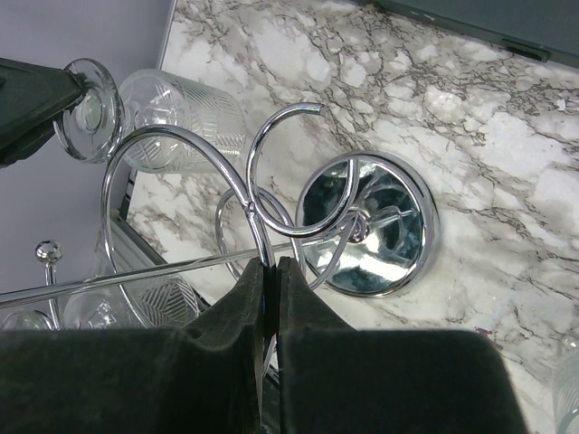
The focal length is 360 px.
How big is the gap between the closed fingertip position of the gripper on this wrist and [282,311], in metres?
0.06

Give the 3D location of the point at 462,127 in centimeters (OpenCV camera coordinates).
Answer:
(14.6, -7.8, 30.1)

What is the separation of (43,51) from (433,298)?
1.763 feet

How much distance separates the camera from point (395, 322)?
359 mm

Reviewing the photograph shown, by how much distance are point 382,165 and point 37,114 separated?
10.27 inches

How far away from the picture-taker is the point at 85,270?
68.5 centimetres

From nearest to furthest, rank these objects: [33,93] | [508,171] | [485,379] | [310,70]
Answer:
[485,379], [33,93], [508,171], [310,70]

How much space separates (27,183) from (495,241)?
60.4cm

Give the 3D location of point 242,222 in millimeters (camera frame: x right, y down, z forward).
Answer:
(-65, 4, 460)

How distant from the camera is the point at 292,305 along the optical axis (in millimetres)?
92

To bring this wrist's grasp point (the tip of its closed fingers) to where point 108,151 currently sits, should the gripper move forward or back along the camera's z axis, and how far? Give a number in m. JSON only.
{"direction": "forward", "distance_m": 0.046}

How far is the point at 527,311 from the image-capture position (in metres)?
0.29

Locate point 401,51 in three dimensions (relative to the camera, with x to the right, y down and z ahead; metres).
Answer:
(0.099, -0.153, 0.321)

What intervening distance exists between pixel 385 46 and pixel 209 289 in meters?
0.39

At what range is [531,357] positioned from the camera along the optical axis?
29.5 centimetres

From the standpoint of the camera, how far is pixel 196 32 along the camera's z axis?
1.508 ft

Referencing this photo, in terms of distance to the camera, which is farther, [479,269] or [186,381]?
[479,269]

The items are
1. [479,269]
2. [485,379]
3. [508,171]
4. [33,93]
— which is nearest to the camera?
[485,379]

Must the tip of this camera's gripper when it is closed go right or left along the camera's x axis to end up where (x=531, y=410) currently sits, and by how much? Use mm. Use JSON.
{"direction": "right", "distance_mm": 26}

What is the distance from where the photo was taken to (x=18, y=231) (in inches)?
21.35

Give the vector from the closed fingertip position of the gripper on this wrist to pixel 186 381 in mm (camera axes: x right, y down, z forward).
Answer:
(-6, -1, -108)

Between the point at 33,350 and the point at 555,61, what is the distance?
33.1 centimetres

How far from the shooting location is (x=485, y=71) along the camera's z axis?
286 millimetres

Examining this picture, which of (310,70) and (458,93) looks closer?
(458,93)

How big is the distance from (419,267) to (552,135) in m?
0.15

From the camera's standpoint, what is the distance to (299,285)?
0.11 metres

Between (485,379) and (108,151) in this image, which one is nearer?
(485,379)
